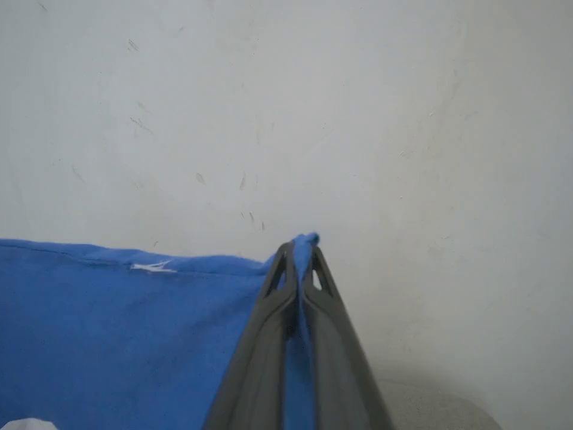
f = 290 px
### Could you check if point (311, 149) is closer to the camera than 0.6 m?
Yes.

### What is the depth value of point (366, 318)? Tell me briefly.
Roughly 0.477 m.

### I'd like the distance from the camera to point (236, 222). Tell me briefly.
The camera is 0.457 m from point (236, 222).

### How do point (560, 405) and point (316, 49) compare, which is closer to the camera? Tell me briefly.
That would be point (316, 49).

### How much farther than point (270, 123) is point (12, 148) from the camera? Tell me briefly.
About 0.097 m.

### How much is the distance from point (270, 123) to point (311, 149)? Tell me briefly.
Just about 0.061 m.

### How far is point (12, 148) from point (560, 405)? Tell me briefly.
I'd say 1.046 m.

